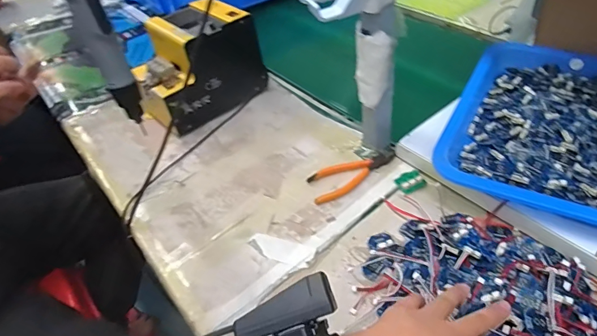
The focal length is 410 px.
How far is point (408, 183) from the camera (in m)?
0.526
